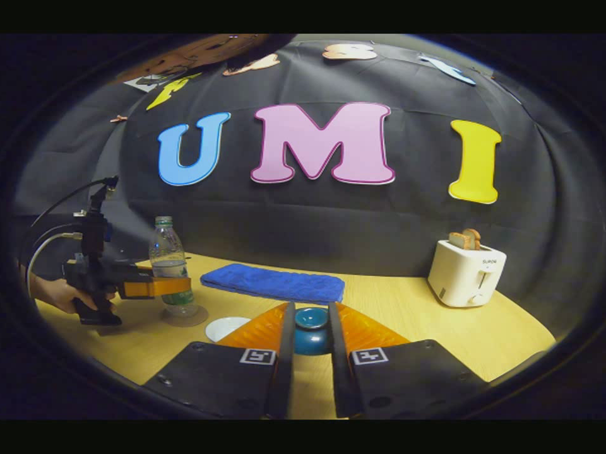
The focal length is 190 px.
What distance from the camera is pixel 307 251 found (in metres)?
0.535

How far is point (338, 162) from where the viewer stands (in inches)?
17.53

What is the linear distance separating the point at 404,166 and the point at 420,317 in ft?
1.314

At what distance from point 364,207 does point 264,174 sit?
279 millimetres

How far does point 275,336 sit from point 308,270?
1.558 ft

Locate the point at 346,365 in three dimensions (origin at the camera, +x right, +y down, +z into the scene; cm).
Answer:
(1.8, 6.7, 5.9)

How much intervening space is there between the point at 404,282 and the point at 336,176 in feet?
1.237

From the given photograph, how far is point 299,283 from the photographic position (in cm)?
44.5

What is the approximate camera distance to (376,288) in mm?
434

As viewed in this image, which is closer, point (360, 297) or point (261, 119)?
point (360, 297)

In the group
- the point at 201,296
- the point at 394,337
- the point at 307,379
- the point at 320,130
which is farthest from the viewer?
the point at 320,130

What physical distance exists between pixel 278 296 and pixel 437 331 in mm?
339

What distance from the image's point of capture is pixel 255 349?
0.215ft

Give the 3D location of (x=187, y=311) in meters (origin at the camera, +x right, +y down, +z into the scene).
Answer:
(-0.216, 0.169, 0.264)

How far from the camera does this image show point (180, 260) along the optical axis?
25.8 cm

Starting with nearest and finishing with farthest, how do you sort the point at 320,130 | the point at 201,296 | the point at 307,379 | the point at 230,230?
1. the point at 307,379
2. the point at 201,296
3. the point at 320,130
4. the point at 230,230

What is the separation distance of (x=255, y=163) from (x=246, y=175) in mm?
47

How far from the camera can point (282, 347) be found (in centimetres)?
7.5

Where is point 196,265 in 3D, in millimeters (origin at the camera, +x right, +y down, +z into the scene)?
(-357, 137, 546)

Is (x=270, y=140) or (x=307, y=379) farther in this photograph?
(x=270, y=140)

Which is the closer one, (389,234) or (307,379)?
(307,379)

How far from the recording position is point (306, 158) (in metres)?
0.457

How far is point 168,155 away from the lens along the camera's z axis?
0.534 meters
